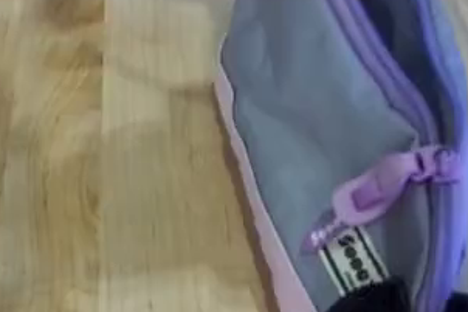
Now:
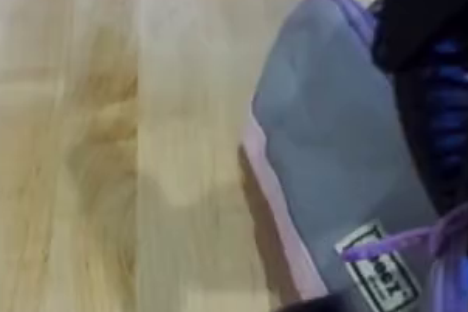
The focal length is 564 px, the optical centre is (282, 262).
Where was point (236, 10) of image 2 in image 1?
out of view
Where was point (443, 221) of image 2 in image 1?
moved
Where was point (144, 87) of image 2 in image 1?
[112, 7]
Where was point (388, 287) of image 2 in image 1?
moved
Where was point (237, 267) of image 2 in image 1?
[211, 211]
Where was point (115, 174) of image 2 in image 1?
[77, 105]
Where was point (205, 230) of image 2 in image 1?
[176, 170]
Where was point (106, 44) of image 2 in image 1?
out of view
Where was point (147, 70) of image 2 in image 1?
out of view
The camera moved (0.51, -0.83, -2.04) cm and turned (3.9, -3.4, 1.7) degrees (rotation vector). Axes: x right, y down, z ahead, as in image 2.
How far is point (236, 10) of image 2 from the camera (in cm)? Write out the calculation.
Same point in image 1: out of view, so can't triangulate
Estimated depth: about 41.0 cm
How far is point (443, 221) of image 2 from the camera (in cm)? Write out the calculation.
Same point in image 1: it moved, so can't triangulate
Estimated depth: about 17.9 cm
